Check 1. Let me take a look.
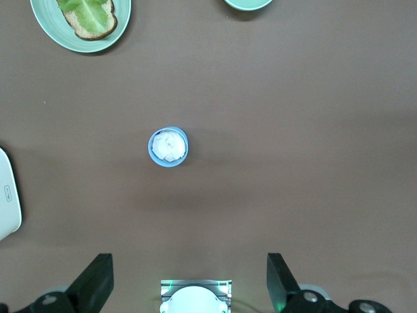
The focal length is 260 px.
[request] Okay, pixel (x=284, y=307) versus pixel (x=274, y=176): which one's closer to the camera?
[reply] Pixel (x=284, y=307).
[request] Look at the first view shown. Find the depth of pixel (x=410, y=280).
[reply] Roughly 73 cm.
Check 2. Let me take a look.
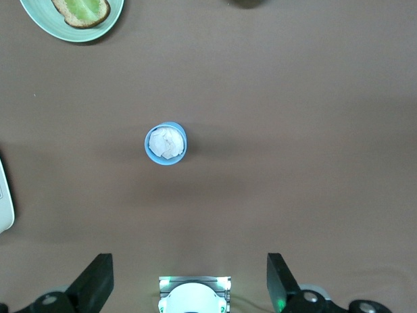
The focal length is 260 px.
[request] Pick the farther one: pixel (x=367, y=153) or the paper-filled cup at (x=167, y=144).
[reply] Pixel (x=367, y=153).
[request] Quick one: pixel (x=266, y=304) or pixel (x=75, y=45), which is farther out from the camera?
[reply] Pixel (x=266, y=304).
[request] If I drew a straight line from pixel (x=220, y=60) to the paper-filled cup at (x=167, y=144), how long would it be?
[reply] Roughly 21 cm.
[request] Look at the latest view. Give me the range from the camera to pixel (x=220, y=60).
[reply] Roughly 55 cm.
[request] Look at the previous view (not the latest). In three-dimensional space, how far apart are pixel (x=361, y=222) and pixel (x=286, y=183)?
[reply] Roughly 24 cm.
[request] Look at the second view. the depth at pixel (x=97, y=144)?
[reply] Roughly 60 cm.
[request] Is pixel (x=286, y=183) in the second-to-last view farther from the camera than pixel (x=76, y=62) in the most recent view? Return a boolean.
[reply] True
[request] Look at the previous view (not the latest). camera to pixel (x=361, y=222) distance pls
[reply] Roughly 68 cm.
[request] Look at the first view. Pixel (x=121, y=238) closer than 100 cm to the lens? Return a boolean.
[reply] True
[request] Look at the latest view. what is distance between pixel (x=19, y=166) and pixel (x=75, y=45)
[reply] Roughly 31 cm.
